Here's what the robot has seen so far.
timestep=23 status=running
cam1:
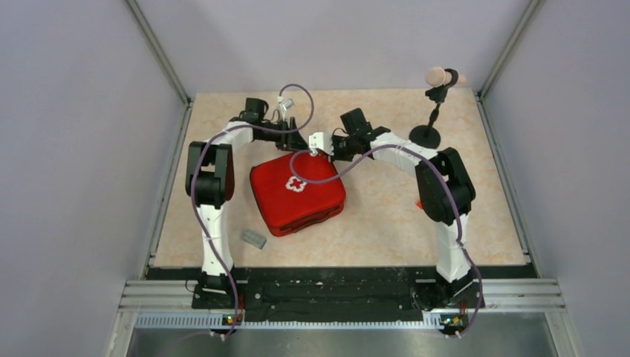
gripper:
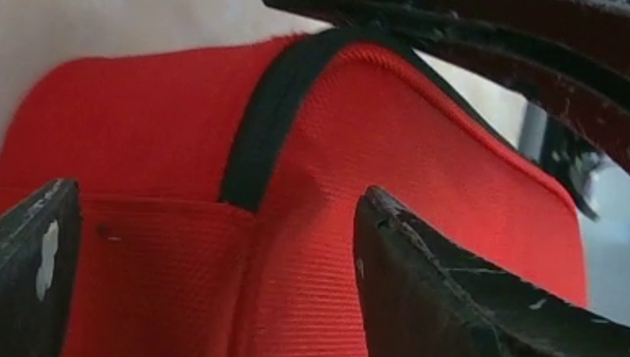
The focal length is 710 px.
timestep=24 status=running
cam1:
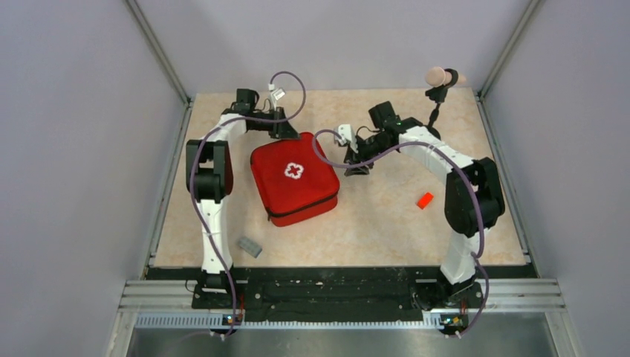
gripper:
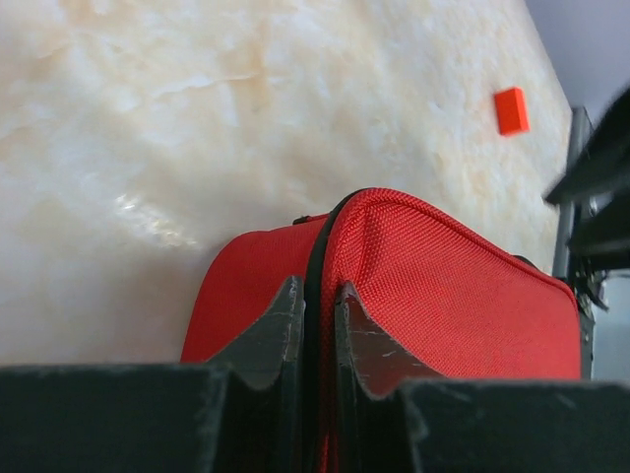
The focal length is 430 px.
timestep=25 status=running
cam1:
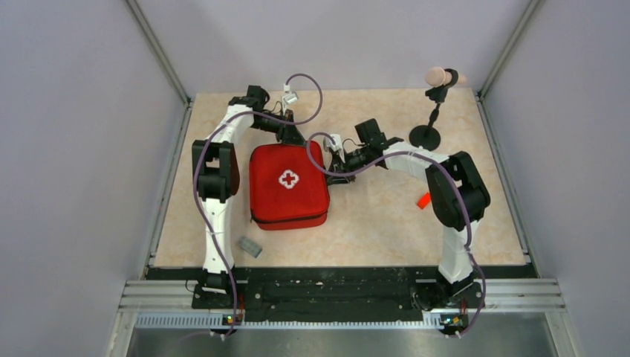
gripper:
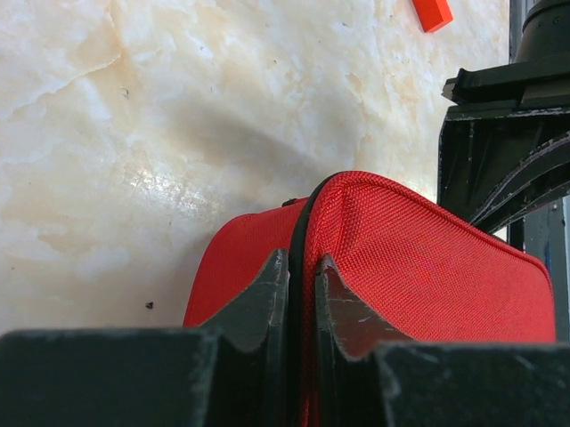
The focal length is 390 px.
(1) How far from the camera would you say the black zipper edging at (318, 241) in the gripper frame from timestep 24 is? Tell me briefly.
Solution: 14.5 cm.
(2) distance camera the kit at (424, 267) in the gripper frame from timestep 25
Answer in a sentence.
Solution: It's 18.2 cm away.
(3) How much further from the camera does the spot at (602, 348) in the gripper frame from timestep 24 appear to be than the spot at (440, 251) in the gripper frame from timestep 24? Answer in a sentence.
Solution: My estimate is 46.9 cm.
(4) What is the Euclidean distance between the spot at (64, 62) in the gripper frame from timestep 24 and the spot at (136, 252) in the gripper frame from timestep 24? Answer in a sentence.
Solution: My estimate is 8.5 cm.
